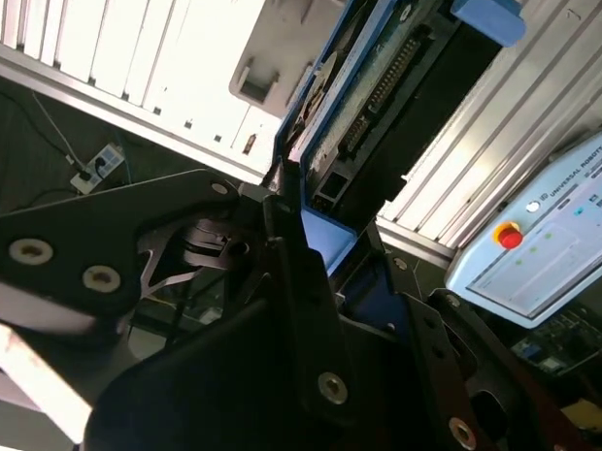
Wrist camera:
depth at the surface at column 458, row 308 = 12 centimeters
camera depth of the surface at column 379, row 81 = 12 centimeters
the surface at column 295, row 337 camera distance = 7 centimeters
measured distance the surface at column 457, row 394 to the surface at column 295, row 337 = 4 centimeters
nearer the camera, the surface at column 405, row 284 or the surface at column 127, row 216 = the surface at column 127, row 216
nearest pick (the surface at column 585, row 328, the surface at column 457, row 394) = the surface at column 457, row 394
